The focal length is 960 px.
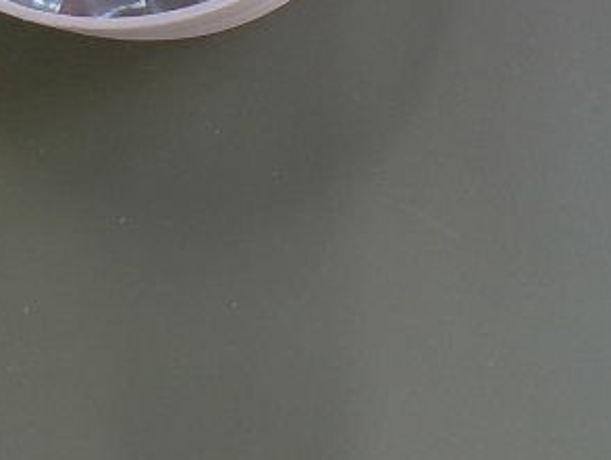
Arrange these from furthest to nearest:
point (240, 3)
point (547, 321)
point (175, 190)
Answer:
point (175, 190) → point (547, 321) → point (240, 3)

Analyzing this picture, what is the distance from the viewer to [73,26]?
30.8cm

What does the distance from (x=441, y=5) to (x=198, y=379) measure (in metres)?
0.178

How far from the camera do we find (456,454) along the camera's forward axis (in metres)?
0.367

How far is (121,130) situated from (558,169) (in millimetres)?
176

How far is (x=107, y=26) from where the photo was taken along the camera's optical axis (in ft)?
1.007

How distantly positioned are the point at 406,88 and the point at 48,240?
0.158 meters

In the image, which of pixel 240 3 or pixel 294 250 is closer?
pixel 240 3

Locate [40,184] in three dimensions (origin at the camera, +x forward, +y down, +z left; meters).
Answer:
(0.405, -0.018, 0.108)

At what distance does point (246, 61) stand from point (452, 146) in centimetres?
9.0

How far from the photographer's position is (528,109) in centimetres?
37.6

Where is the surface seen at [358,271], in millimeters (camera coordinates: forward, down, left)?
(380, 17, -21)

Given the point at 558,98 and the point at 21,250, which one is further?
the point at 21,250

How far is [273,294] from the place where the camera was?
0.385 metres

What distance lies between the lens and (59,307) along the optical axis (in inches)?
15.69

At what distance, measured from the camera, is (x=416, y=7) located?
387 mm

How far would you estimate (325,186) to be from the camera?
15.19 inches

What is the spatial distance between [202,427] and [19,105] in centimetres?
15.3

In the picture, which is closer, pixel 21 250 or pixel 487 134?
pixel 487 134

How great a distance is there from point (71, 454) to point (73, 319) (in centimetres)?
5.5

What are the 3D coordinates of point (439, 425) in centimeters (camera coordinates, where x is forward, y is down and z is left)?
(36.9, 7.6, -5.2)

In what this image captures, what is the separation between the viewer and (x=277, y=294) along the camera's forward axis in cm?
38.5

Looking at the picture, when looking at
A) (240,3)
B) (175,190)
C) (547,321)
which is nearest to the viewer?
(240,3)
